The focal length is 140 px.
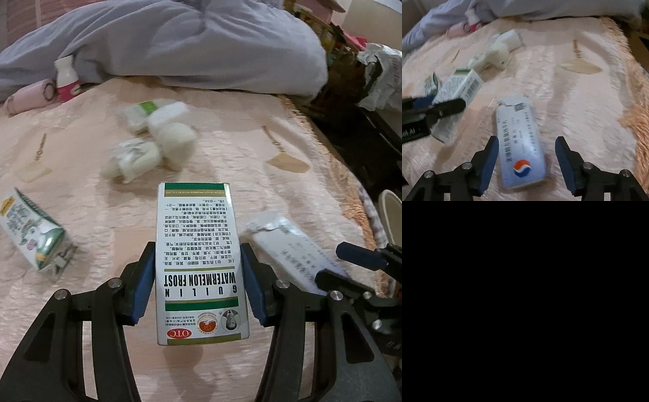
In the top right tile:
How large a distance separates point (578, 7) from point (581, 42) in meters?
0.099

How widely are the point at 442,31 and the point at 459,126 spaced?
27.26 inches

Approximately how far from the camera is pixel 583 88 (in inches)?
7.23

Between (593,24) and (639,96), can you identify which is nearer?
(639,96)

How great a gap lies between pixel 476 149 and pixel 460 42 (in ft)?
1.387

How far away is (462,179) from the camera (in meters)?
0.062

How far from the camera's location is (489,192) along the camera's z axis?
5.04 inches

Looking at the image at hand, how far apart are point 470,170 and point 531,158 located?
0.071 metres

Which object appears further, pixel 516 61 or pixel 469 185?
pixel 516 61

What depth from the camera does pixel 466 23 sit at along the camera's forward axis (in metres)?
0.473

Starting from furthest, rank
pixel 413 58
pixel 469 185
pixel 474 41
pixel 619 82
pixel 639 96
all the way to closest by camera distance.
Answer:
pixel 413 58 > pixel 474 41 > pixel 619 82 > pixel 639 96 > pixel 469 185

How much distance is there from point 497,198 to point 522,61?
245 mm

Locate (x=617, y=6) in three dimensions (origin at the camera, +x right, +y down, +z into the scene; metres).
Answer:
(0.213, -0.220, 0.200)

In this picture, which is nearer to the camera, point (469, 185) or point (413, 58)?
point (469, 185)

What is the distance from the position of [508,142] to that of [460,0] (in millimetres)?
629

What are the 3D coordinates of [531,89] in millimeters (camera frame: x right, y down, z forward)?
(10, -18, 219)

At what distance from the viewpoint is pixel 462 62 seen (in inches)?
14.64

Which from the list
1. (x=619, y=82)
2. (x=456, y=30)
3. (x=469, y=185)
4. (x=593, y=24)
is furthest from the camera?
(x=456, y=30)

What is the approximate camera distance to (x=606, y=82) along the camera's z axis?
0.180 meters

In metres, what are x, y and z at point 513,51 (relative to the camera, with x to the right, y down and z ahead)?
(-0.030, -0.118, 0.311)

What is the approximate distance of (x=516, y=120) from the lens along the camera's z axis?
16.0 centimetres

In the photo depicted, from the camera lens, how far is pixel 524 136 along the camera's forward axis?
14.4 cm

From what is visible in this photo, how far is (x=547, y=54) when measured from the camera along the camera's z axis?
0.852 ft
